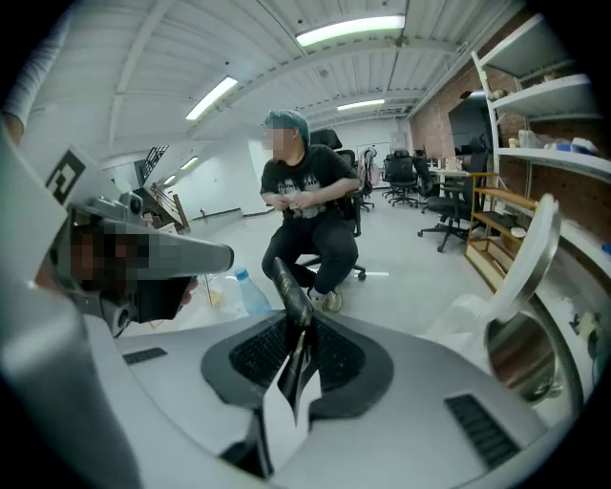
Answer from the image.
1. Estimate the real-world distance between point <226, 157> and point <350, 187>. Measure in feet. Round it.
16
2. Camera distance of point <226, 157> in feet? Round it.
13
3. Is point <395, 180> nearer the camera than point <283, 141>, or is it the reverse?
point <283, 141>
4. Give the depth of point <379, 270> relative to the camera. Measure in feet. Round it.
4
5. Camera distance of point <229, 213> in feet? Round it.
16
6. What is the true 3D distance from point <229, 213> to point <283, 141> in feet? Round it.
17
7. Which has the larger distance to the camera, point <243, 114> or point <350, 187>?
point <243, 114>
8. Can you measure point <379, 270> to point <395, 180> in feet? Round it.
9
